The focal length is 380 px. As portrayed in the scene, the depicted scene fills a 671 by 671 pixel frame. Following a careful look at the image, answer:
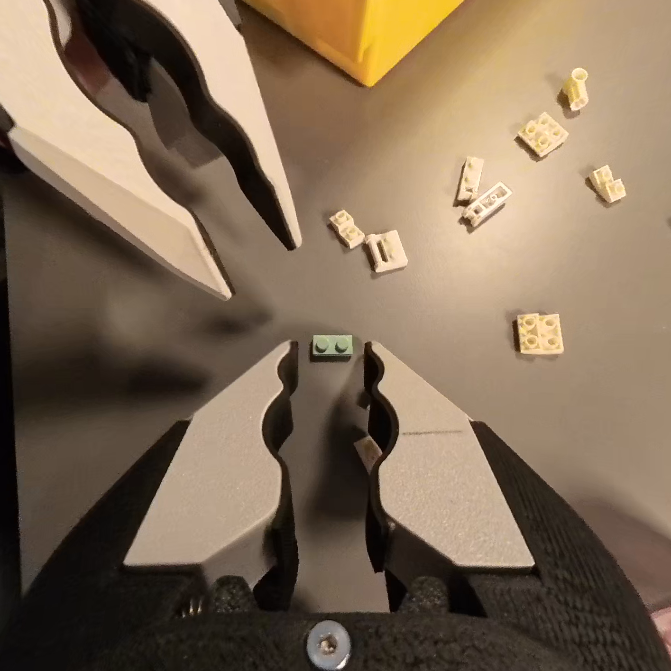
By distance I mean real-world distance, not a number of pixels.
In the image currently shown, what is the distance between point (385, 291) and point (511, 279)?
5.5 centimetres

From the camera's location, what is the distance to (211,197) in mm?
181

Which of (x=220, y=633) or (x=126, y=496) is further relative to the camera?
(x=126, y=496)

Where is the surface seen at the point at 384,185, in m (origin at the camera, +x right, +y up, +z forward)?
(0.022, 0.067, 0.184)

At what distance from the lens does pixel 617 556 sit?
131 millimetres

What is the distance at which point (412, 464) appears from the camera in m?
0.080

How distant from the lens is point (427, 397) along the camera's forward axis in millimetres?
102

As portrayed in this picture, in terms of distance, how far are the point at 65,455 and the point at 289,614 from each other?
134 millimetres

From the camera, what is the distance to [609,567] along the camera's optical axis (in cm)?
5.9

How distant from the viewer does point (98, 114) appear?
10.6cm

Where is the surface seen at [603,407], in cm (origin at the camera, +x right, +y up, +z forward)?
(10.6, -2.9, 14.9)

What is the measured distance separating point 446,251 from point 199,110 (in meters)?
0.106

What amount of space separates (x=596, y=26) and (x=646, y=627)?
273 mm

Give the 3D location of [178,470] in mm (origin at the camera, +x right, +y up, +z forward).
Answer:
(-34, -29, 78)

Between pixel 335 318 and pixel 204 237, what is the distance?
6.3 centimetres

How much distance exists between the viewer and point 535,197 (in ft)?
0.598

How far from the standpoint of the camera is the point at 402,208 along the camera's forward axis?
18.0 cm

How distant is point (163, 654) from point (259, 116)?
0.458ft

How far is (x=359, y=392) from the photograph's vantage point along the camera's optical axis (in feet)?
0.495
